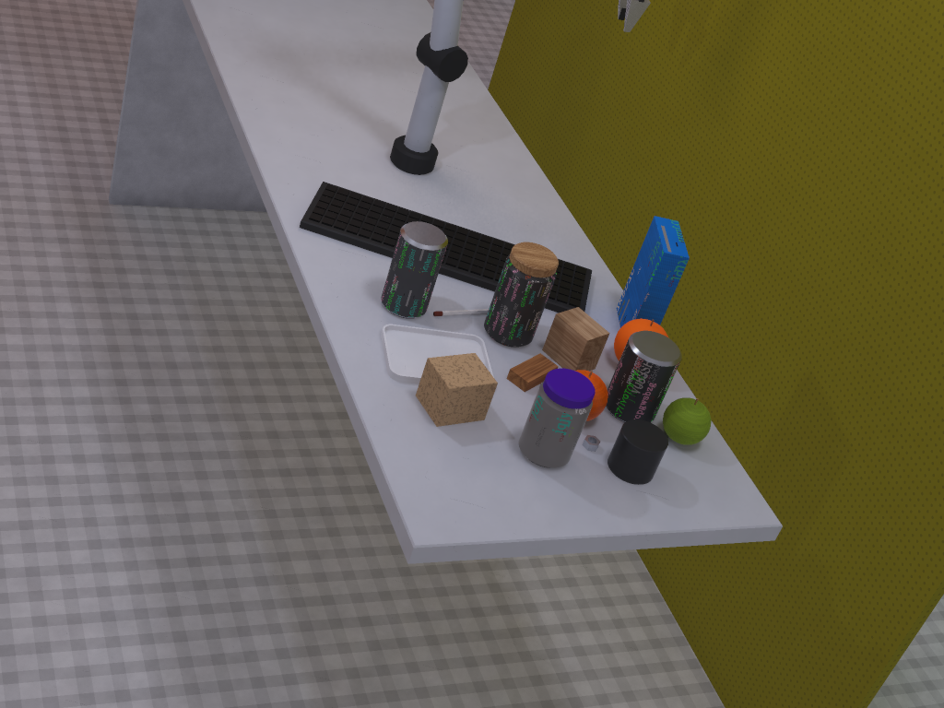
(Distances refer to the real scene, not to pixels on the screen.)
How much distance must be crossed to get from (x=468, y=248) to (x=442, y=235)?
20.2 cm

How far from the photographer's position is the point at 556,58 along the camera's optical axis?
3048 millimetres

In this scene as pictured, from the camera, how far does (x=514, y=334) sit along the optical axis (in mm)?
1918

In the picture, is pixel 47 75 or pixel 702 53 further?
pixel 47 75

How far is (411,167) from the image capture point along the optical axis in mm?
2240

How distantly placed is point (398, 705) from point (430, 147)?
35.78 inches

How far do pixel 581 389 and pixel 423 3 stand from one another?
137.5 centimetres

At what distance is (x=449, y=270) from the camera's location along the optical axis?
2.030 m

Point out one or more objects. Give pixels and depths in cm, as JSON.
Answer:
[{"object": "jar", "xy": [521, 294], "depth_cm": 188.0}, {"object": "nut", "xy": [591, 442], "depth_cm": 179.6}]

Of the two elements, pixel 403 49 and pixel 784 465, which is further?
pixel 403 49

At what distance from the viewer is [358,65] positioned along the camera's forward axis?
8.250 ft

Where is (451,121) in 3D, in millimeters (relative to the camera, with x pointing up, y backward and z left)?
(407, -2441, 36)

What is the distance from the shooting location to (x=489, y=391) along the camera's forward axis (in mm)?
1756

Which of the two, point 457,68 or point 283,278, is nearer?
point 457,68

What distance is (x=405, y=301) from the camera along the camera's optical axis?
190.2 cm

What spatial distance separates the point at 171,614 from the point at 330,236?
716 mm

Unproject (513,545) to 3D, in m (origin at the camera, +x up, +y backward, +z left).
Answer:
(-0.223, -1.629, -0.049)

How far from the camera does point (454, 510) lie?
5.372 feet
